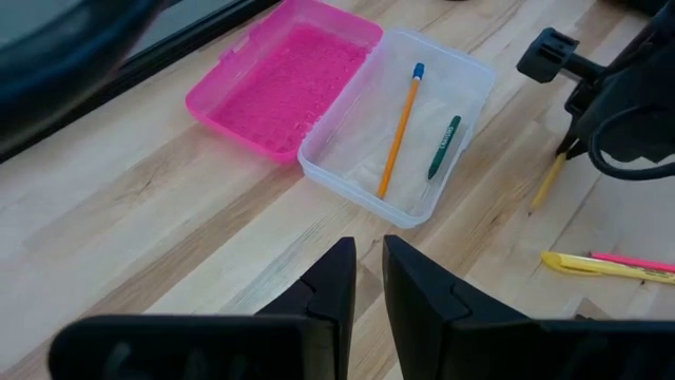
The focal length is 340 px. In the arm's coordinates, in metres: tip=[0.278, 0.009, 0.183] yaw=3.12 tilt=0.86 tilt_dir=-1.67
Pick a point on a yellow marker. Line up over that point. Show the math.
Yellow marker: at (571, 264)
Where the gripper would land: (332, 331)
Error right in the picture ~ 0.212 m
Error up in the picture ~ 0.057 m
Picture right, in the arm's axes = (cos(yaw), sin(yaw)) = (cos(3.12), sin(3.12)) = (-1.000, 0.022)
Picture up, in the arm's axes = (-sin(yaw), cos(yaw)) = (-0.022, -1.000)
Move = error right * picture right + error up * picture up = 0.212 * (-1.000, 0.022) + 0.057 * (-0.022, -1.000) = (-0.213, -0.052) m
Target = tip + move = (0.278, 0.009) + (-0.213, -0.052) = (0.065, -0.043) m
Length of the move = sqrt((-0.213)**2 + (-0.052)**2) = 0.219 m
Already lined up (within 0.02 m)? 0.219 >= 0.02, so no
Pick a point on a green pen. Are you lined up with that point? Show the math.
Green pen: at (454, 126)
Where the gripper would land: (332, 331)
Error right in the picture ~ 0.128 m
Error up in the picture ~ 0.207 m
Picture right, in the arm's axes = (cos(yaw), sin(yaw)) = (cos(3.12), sin(3.12)) = (-1.000, 0.022)
Picture up, in the arm's axes = (-sin(yaw), cos(yaw)) = (-0.022, -1.000)
Move = error right * picture right + error up * picture up = 0.128 * (-1.000, 0.022) + 0.207 * (-0.022, -1.000) = (-0.133, -0.204) m
Target = tip + move = (0.278, 0.009) + (-0.133, -0.204) = (0.145, -0.195) m
Length of the move = sqrt((-0.133)**2 + (-0.204)**2) = 0.244 m
Lined up (within 0.02 m)? 0.244 >= 0.02, so no
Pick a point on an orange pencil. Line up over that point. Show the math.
Orange pencil: at (418, 73)
Where the gripper would land: (332, 331)
Error right in the picture ~ 0.096 m
Error up in the picture ~ 0.282 m
Picture right, in the arm's axes = (cos(yaw), sin(yaw)) = (cos(3.12), sin(3.12)) = (-1.000, 0.022)
Picture up, in the arm's axes = (-sin(yaw), cos(yaw)) = (-0.022, -1.000)
Move = error right * picture right + error up * picture up = 0.096 * (-1.000, 0.022) + 0.282 * (-0.022, -1.000) = (-0.102, -0.280) m
Target = tip + move = (0.278, 0.009) + (-0.102, -0.280) = (0.176, -0.271) m
Length of the move = sqrt((-0.102)**2 + (-0.280)**2) = 0.298 m
Already lined up (within 0.02 m)? 0.298 >= 0.02, so no
